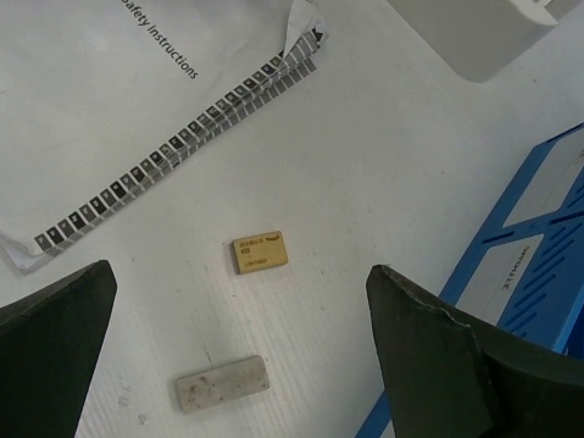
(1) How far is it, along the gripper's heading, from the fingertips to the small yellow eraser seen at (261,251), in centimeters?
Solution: 9.8 centimeters.
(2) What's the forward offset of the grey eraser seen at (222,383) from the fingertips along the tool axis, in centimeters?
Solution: 2.5 centimeters.
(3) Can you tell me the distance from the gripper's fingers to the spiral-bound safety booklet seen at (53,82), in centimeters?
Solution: 23.7 centimeters.
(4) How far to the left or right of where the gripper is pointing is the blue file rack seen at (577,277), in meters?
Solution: Right: 0.153 meters.
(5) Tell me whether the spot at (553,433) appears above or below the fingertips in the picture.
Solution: Below.
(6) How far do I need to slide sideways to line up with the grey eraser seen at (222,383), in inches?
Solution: Left: 0.6 inches.
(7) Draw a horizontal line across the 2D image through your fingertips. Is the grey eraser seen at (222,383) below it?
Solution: Yes.
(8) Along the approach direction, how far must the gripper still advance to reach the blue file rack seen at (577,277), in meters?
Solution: 0.038 meters.
